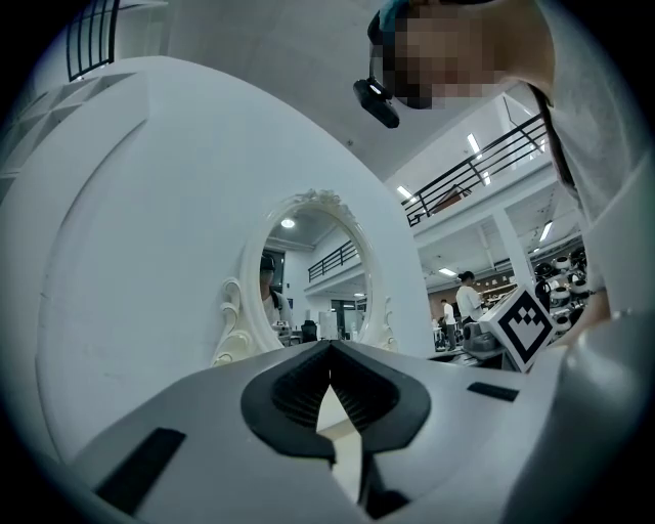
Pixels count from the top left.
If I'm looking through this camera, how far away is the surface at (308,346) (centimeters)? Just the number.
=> 9.8
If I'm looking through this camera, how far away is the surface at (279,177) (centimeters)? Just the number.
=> 58.1
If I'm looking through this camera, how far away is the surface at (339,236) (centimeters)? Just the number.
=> 68.9
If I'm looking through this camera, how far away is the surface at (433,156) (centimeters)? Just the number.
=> 295.1
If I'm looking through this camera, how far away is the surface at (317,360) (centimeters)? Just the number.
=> 8.7
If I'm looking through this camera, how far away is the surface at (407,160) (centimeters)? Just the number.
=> 330.1
